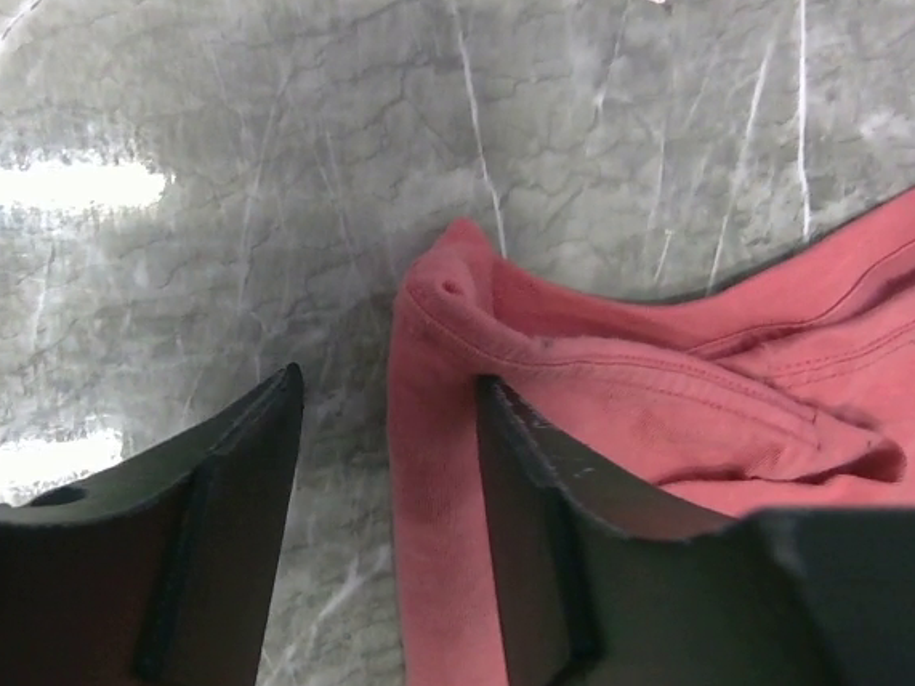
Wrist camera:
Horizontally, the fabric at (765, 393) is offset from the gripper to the right.
